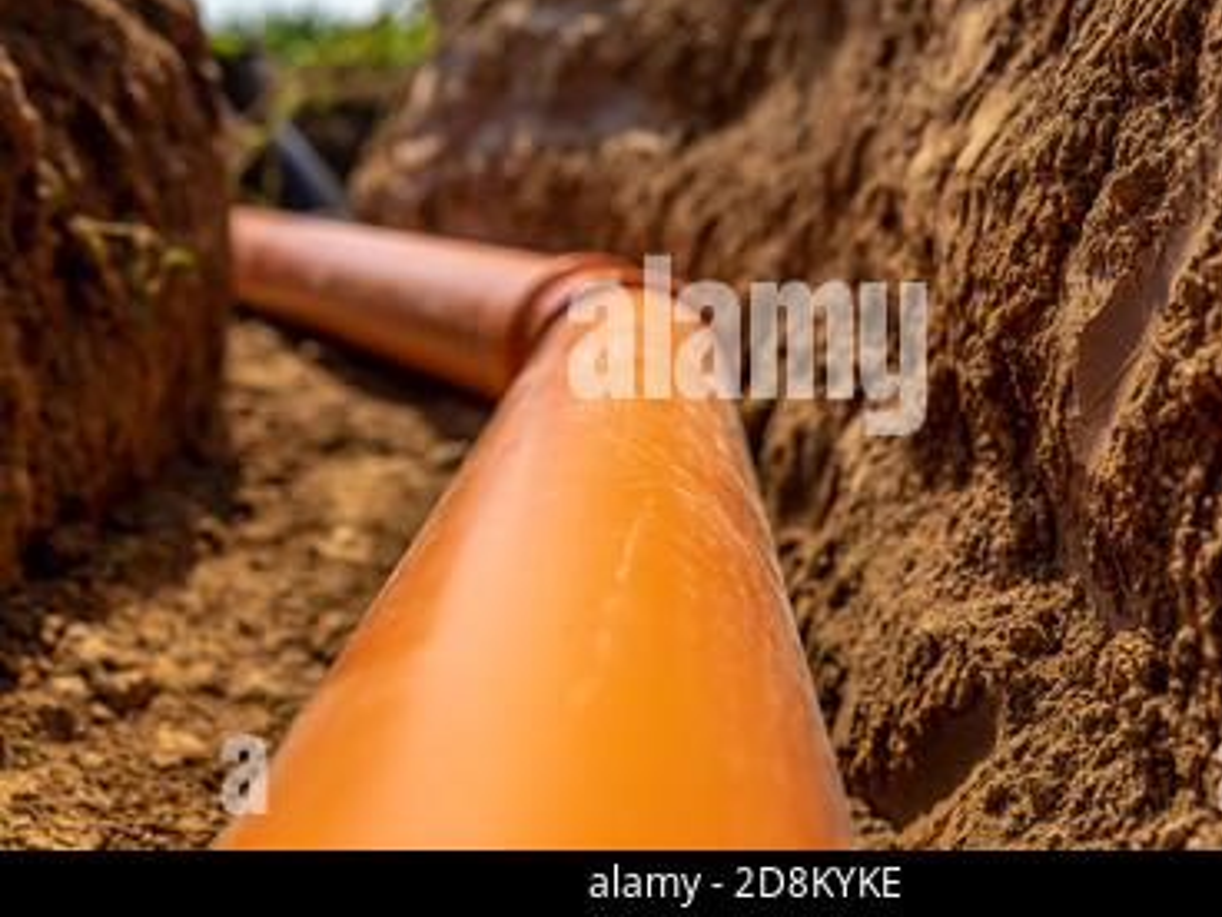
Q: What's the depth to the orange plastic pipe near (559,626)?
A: 1.99 m.
